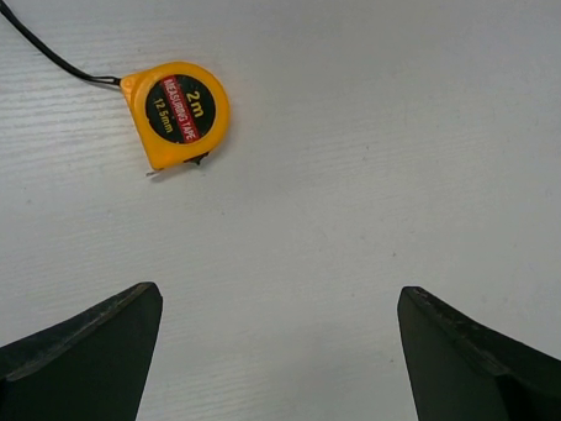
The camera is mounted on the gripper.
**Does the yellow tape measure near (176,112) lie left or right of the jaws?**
left

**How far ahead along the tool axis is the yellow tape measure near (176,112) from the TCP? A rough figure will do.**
0.15 m

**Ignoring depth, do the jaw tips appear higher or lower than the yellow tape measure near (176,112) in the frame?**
lower

